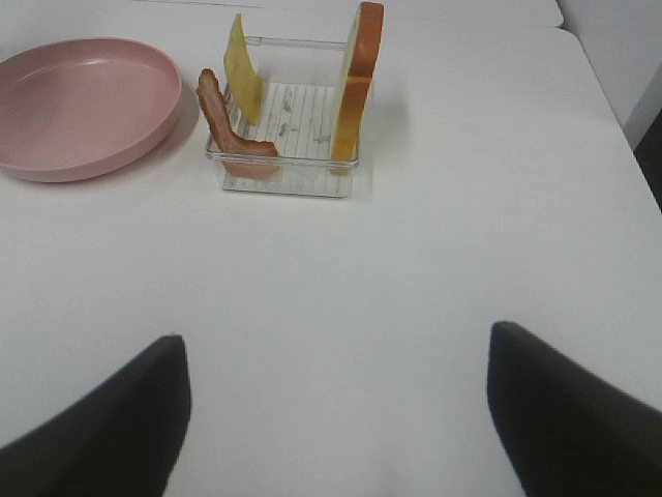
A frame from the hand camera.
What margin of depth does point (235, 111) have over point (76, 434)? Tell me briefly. The additional distance from the camera to point (235, 111), beyond point (76, 434), is 43.3 cm.
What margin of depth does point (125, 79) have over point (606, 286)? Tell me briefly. The additional distance from the camera to point (125, 79), beyond point (606, 286), is 14.7 cm.
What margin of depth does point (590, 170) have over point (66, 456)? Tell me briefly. The additional distance from the camera to point (590, 170), beyond point (66, 456), is 43.8 cm.
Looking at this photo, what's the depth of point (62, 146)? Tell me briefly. The estimated depth of point (62, 146) from the camera is 50.1 cm.
